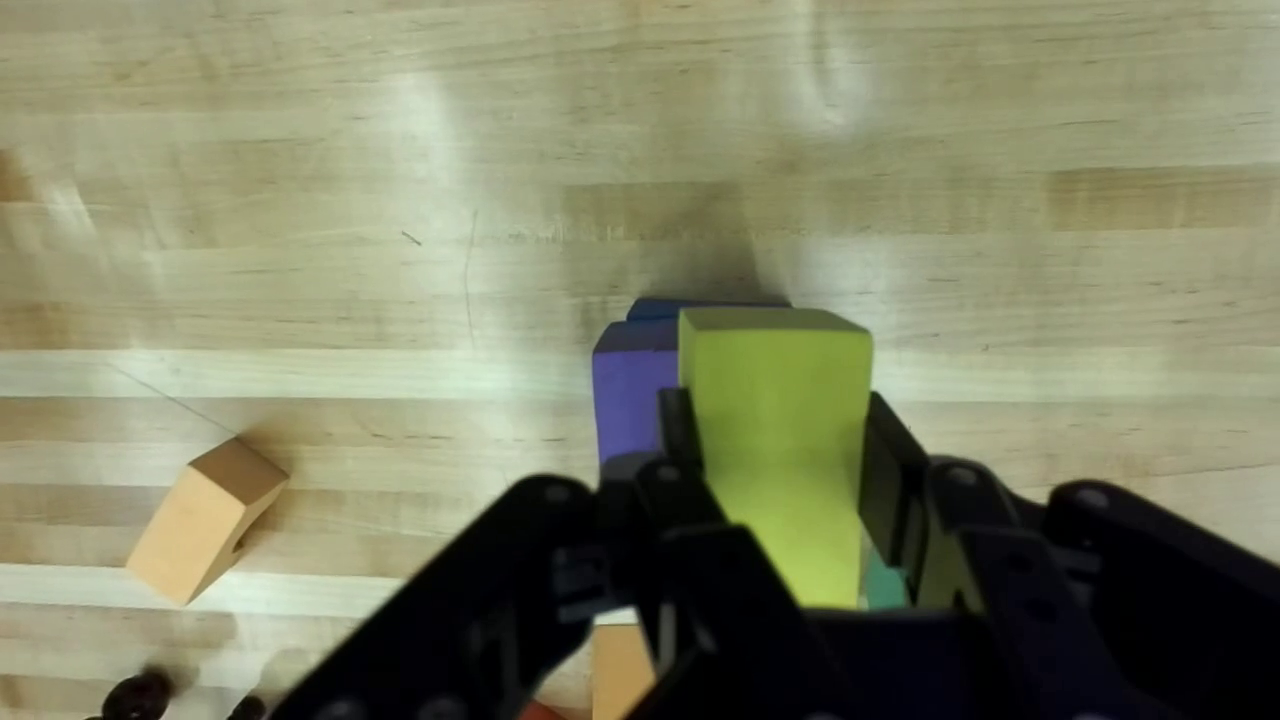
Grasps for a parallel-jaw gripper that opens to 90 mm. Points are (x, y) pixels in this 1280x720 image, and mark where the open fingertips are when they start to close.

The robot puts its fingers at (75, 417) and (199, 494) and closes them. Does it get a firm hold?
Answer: No

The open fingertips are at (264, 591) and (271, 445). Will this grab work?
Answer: No

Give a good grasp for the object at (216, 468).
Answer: [[218, 435], [223, 583]]

